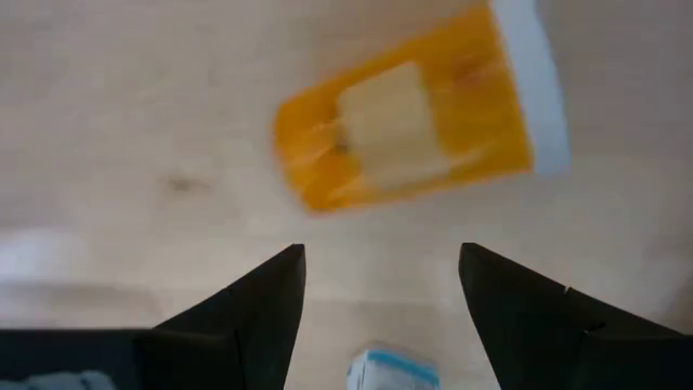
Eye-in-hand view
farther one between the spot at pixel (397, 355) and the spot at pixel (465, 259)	spot at pixel (397, 355)
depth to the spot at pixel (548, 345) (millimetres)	66
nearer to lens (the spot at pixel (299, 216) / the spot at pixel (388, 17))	spot at pixel (388, 17)
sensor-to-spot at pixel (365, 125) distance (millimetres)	99
